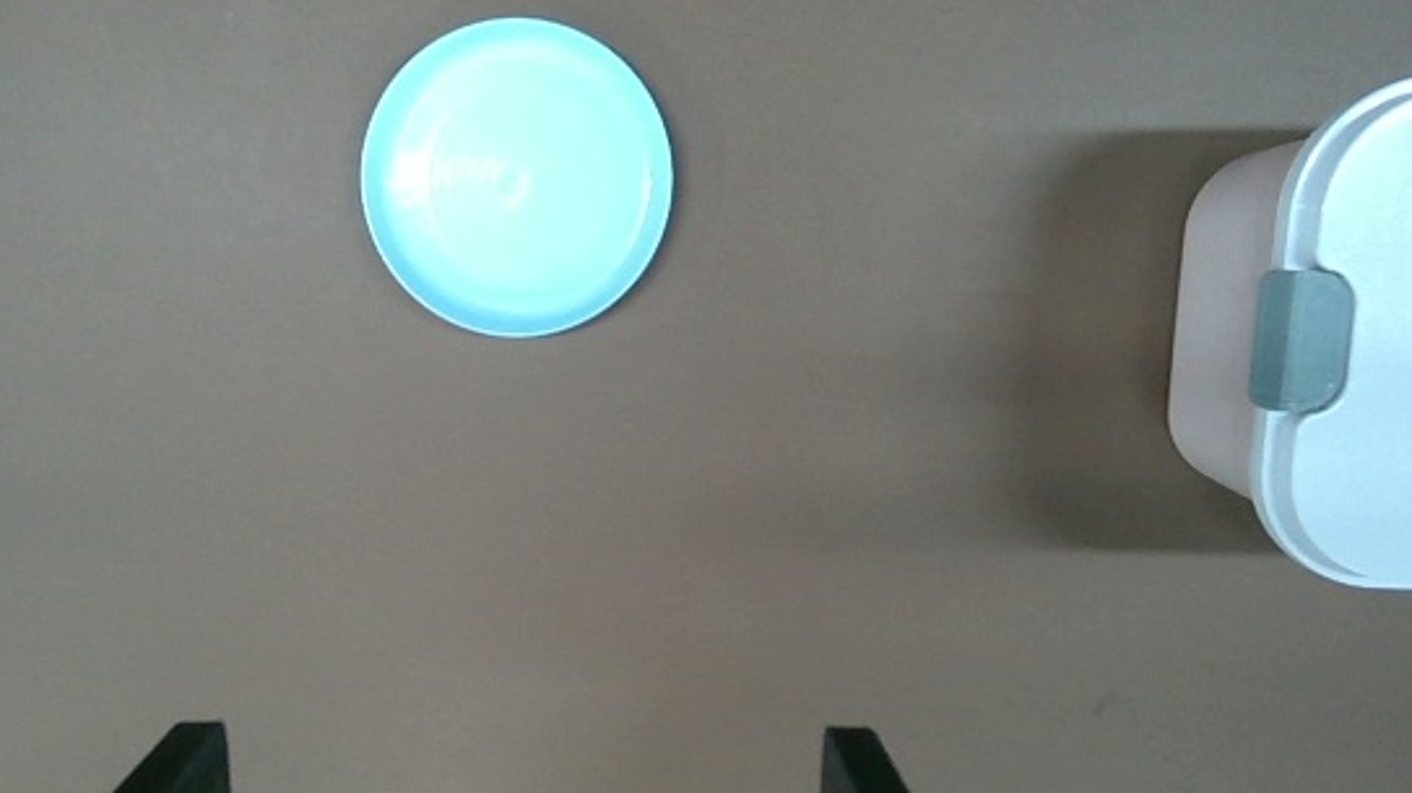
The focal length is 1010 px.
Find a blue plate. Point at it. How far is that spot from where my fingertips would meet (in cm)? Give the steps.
Where the fingertips would meet: at (524, 782), depth: about 16.4 cm
Blue plate: at (518, 154), depth: about 60.5 cm
Ahead = object depth - fingertip depth = 60.5 - 16.4 = 44.1 cm
Right of the fingertips: about -3.1 cm
Down from the fingertips: about -21.0 cm
Distance = sqrt(ahead^2 + right^2 + down^2) = sqrt(44.1^2 + (-3.1)^2 + (-21.0)^2) = 48.9 cm
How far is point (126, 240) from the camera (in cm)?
62.9
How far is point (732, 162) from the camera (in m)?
0.607
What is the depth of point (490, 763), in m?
0.674
